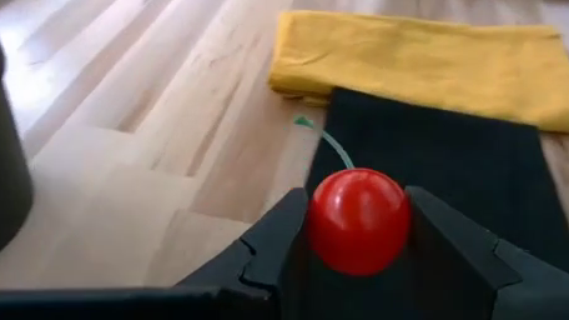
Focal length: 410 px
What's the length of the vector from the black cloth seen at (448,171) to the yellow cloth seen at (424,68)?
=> 10.8 cm
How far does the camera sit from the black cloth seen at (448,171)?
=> 22.6 cm
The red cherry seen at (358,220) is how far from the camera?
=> 8.9 cm
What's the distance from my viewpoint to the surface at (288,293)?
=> 7.2 cm
